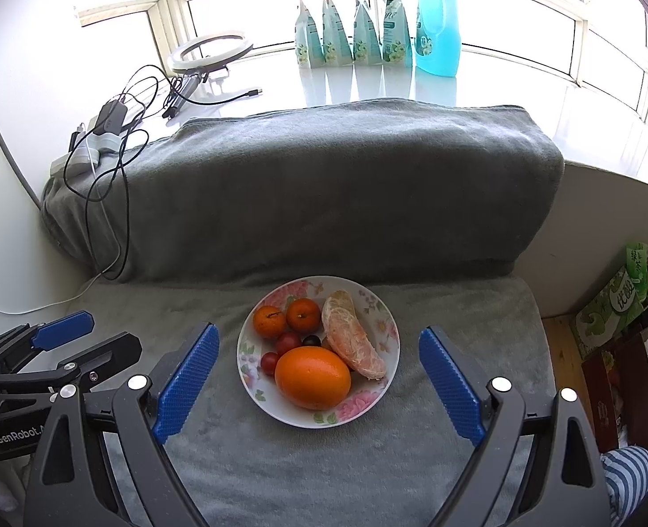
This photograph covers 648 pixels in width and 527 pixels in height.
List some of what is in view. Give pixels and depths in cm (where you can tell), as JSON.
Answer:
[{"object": "windowsill", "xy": [360, 87], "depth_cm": 37.4}, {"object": "blue bottle", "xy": [437, 25]}, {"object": "grey blanket", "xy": [271, 460], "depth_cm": 23.6}, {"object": "flowered plate", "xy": [382, 322], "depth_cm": 30.0}, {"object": "ring light", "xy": [211, 52]}, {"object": "blanket-covered cushion", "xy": [316, 185], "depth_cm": 27.0}]

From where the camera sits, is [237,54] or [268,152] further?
[237,54]

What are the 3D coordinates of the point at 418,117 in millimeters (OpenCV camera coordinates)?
(102, -154, 249)

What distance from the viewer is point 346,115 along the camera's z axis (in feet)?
0.864

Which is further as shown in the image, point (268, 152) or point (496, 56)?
point (496, 56)

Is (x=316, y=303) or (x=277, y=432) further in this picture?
(x=316, y=303)

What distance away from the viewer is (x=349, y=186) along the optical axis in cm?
26.8

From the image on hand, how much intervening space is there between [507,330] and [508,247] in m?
0.110

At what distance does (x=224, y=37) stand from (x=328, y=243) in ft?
2.515

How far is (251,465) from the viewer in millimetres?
233

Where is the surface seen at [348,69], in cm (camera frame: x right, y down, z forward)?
(5.3, -39.9, 46.0)

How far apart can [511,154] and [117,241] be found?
563mm

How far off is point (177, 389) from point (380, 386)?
227 mm

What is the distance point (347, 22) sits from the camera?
16.31 inches

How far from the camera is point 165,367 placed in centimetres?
7.8

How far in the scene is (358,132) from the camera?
0.238 meters

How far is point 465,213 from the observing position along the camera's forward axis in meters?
0.277

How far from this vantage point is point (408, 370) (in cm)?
28.4
